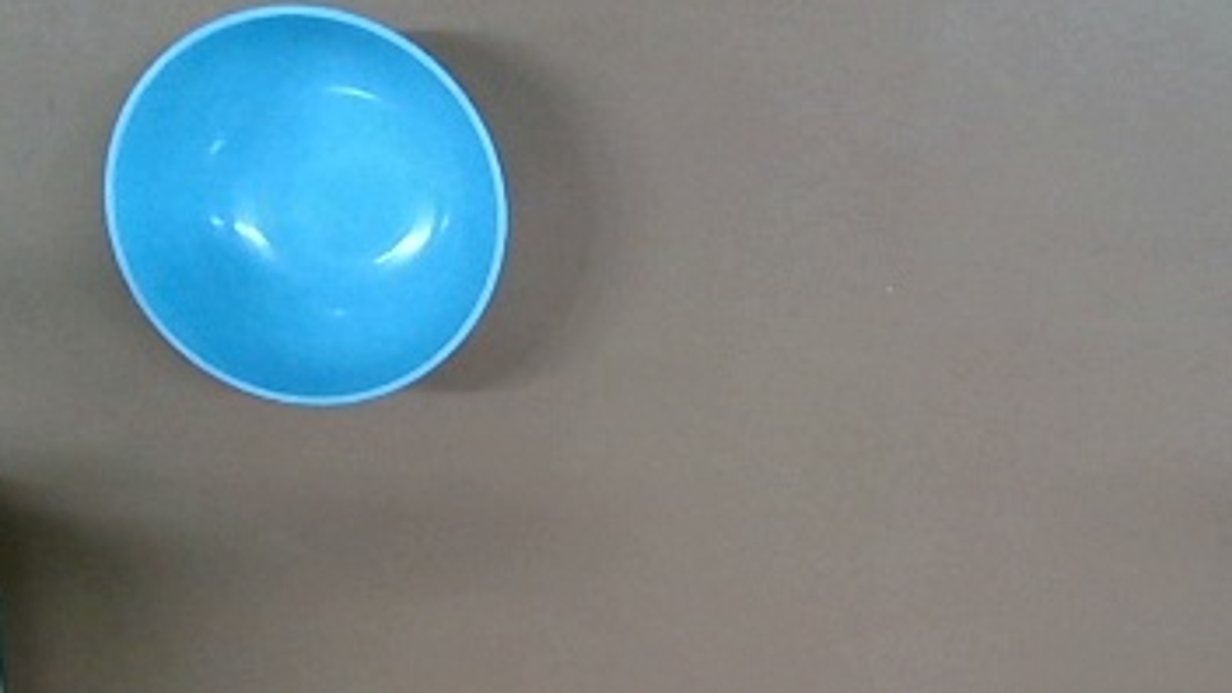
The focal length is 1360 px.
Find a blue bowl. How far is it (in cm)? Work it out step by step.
Location: (306, 204)
Endpoints: (106, 206), (505, 206)
Size in pixels = 505 - 106 = 399 px
True size: about 13.2 cm
Depth = focal length * true size / size in pixels = 1360 * 13.2 / 399 = 45.0 cm
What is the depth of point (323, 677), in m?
0.566
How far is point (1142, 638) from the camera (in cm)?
56.8
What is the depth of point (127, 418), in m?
0.534
